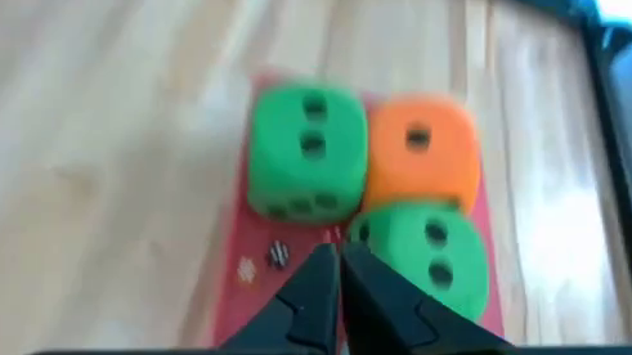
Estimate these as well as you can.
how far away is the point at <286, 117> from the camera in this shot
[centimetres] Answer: 26.6 cm.
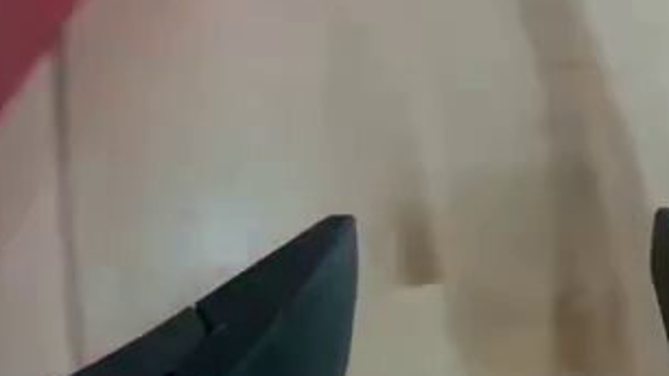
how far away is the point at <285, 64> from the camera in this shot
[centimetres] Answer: 18.5 cm.
